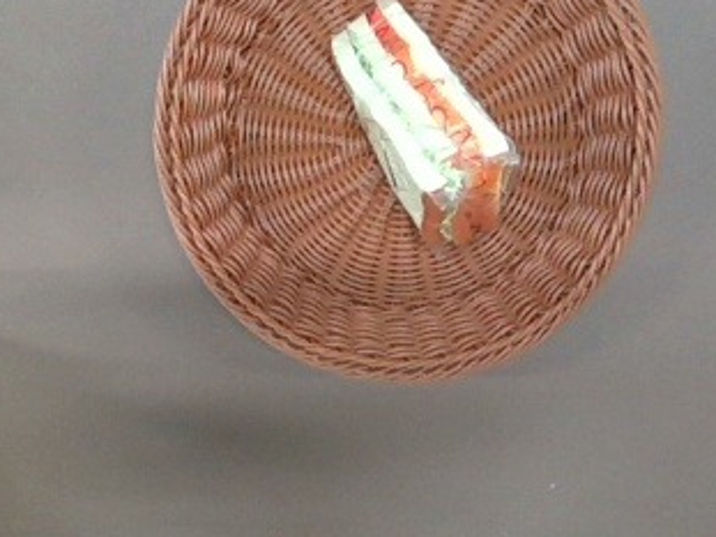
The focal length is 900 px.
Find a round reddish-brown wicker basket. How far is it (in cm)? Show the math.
Position in the image: (277, 194)
Opposite edges: (155, 119), (659, 119)
Size in pixels = 659 - 155 = 504 px
True size ≈ 29.0 cm
Distance from the camera = focal length · true size / size in pixels = 900 · 29.0 / 504 = 51.8 cm
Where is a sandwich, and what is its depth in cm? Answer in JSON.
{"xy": [417, 123], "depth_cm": 46.8}
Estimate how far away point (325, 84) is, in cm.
55.0
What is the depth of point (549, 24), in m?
0.533
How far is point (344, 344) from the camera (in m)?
0.567
